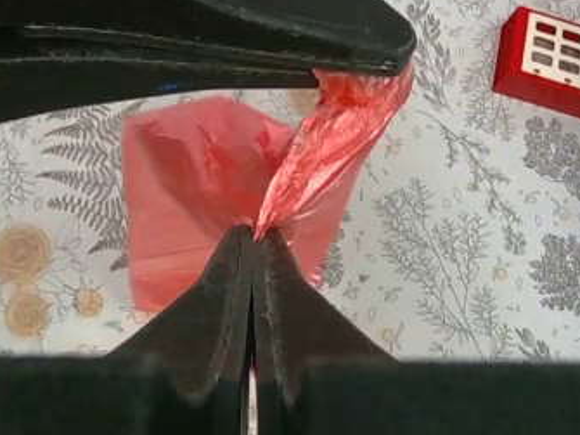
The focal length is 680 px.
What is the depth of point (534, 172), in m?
0.517
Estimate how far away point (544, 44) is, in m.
0.521
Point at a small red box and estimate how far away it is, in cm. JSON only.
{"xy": [561, 66], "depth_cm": 51.6}
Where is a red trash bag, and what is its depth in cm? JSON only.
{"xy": [291, 167], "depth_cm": 14.3}
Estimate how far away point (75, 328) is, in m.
0.439
